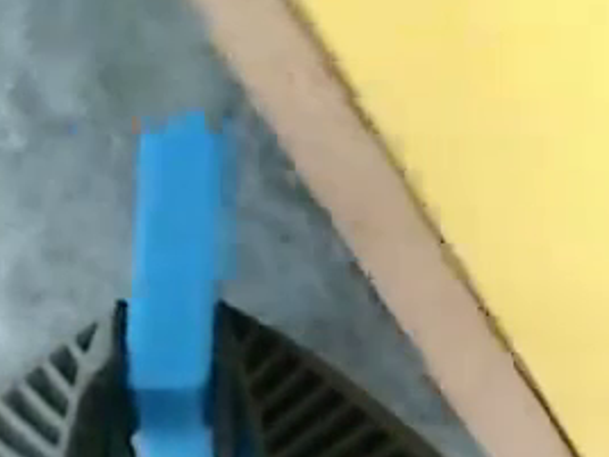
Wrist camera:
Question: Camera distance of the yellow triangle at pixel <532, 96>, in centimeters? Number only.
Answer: 11.4

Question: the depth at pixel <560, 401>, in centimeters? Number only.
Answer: 12.9

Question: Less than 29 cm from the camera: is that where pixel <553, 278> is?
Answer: Yes

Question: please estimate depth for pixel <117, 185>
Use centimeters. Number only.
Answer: 12.1

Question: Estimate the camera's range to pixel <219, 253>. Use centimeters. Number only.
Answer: 12.4

